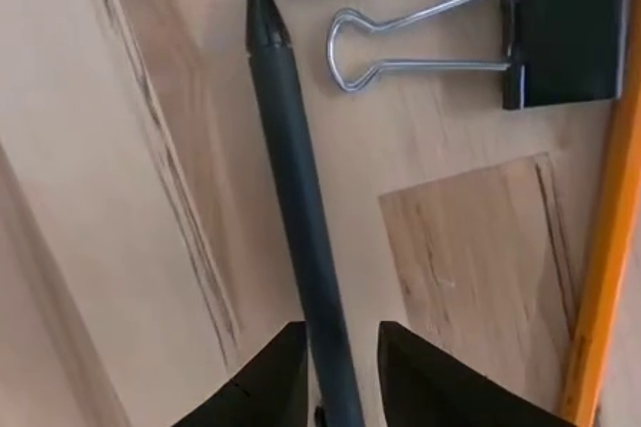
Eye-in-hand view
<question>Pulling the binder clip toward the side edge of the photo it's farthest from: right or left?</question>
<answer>left</answer>
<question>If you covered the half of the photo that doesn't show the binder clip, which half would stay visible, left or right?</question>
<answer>right</answer>
